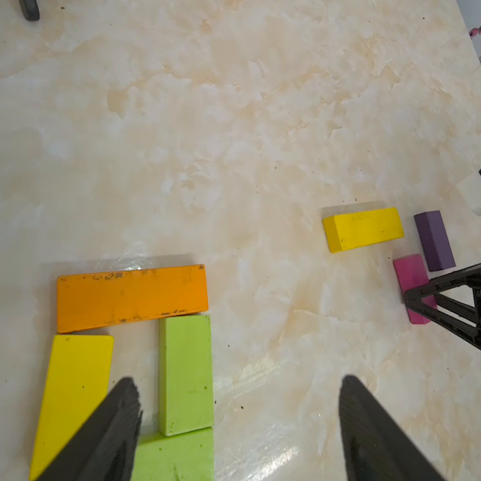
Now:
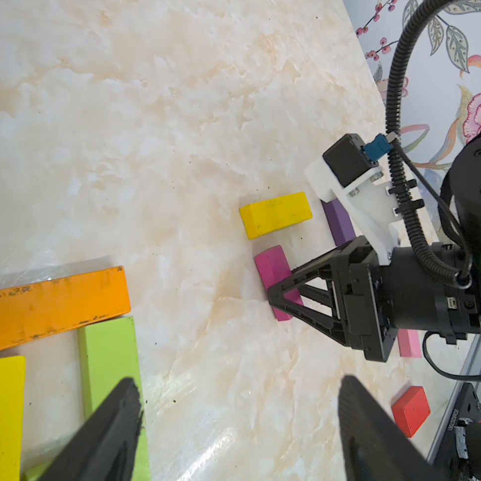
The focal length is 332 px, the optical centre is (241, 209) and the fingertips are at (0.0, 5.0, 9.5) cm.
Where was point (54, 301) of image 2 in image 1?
[141, 289]
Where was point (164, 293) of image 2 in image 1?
[240, 297]
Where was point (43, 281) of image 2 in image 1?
[134, 270]
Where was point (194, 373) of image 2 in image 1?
[264, 383]
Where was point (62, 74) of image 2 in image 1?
[164, 79]
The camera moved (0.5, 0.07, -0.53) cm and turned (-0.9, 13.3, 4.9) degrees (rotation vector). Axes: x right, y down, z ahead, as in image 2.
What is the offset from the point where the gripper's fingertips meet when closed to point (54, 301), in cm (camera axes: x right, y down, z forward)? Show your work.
Match in image 1: (141, 289)
Lens distortion: small
With the camera's turn undone = (141, 289) rotated by (0.9, -13.3, -4.9) degrees = (58, 304)
Shift in x = 58 - 54 = 4 px, too small to triangulate
Estimated depth ≈ 18.5 cm
Right of the camera ≈ -10.5 cm
Down from the camera ≈ 4.8 cm
Offset = (right, down, depth) - fingertips = (-10.5, 4.8, 18.5) - (0.0, 5.0, 9.5) = (-10.5, -0.2, 9.0) cm
Between the fingers? no
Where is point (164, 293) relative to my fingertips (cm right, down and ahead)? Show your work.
Match in image 1: (240, 297)
Lens distortion: small
With the camera's turn undone = (240, 297) rotated by (0.9, -13.3, -4.9) degrees = (169, 297)
Shift in x = 169 - 164 = 5 px, too small to triangulate
Estimated depth ≈ 24.4 cm
Right of the camera ≈ -5.7 cm
Down from the camera ≈ 5.8 cm
Offset = (right, down, depth) - fingertips = (-5.7, 5.8, 24.4) - (0.0, 5.0, 9.5) = (-5.7, 0.8, 14.9) cm
Between the fingers? no
